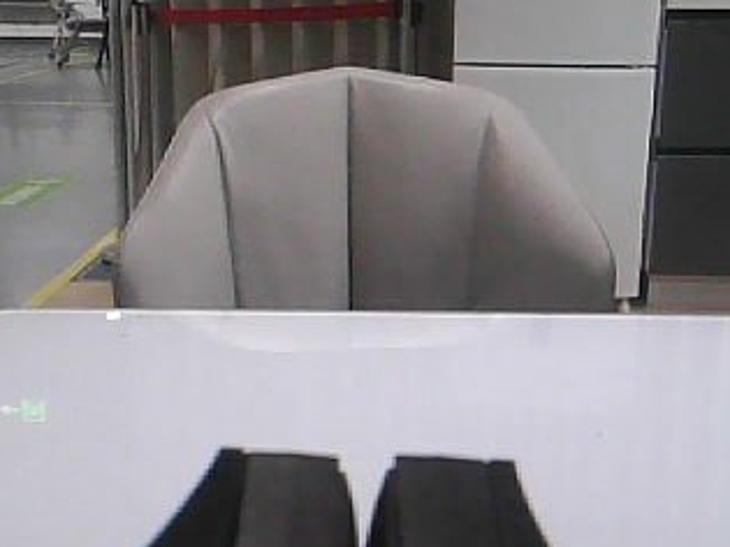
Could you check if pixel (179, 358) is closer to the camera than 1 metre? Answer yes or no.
yes

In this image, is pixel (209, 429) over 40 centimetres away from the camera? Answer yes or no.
yes

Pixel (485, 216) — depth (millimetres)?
1143 millimetres

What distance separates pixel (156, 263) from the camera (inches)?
41.7 inches

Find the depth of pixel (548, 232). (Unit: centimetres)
110.2 centimetres

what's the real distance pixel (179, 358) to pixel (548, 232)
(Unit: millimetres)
432 millimetres

